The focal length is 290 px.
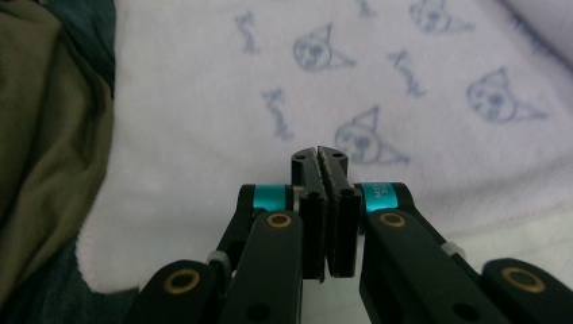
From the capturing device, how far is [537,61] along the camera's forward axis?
12.7 centimetres

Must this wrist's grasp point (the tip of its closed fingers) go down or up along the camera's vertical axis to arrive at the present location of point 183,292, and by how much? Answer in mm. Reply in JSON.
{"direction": "down", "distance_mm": 17}

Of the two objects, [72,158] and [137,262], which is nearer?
[137,262]

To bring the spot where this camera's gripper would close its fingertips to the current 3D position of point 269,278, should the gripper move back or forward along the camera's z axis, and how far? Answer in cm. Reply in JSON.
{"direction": "back", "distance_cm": 5.8}

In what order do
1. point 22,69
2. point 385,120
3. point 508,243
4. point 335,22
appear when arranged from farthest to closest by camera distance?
point 22,69 > point 335,22 > point 385,120 > point 508,243

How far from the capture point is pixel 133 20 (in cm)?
16.1

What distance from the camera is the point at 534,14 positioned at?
0.433 feet

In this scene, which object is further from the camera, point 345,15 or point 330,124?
point 345,15

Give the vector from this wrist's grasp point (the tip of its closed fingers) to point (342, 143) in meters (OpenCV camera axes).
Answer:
(0.014, -0.014, 0.008)

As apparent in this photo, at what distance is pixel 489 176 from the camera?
0.110m

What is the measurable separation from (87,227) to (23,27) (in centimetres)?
22.5

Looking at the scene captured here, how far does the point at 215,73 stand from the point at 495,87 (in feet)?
0.409

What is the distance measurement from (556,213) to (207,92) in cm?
14.5

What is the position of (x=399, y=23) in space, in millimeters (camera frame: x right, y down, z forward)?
(55, -67, 143)

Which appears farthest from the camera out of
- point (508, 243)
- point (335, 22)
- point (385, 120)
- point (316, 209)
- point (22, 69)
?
point (22, 69)

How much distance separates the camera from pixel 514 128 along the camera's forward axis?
11.7 centimetres

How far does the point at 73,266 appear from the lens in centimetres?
19.9

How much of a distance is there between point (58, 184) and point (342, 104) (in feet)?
0.699

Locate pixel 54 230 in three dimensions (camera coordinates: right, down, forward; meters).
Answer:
(-0.162, 0.048, 0.204)

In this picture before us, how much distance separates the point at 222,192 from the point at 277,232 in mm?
56

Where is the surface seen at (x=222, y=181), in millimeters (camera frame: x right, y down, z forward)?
(-26, 8, 119)

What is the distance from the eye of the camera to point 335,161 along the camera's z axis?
9.2cm

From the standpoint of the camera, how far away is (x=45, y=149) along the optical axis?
0.219 metres

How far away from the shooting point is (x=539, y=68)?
126mm

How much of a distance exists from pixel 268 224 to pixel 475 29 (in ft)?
0.456

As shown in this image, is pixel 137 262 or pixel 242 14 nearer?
pixel 137 262

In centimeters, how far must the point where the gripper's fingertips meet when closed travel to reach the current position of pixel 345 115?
3.4
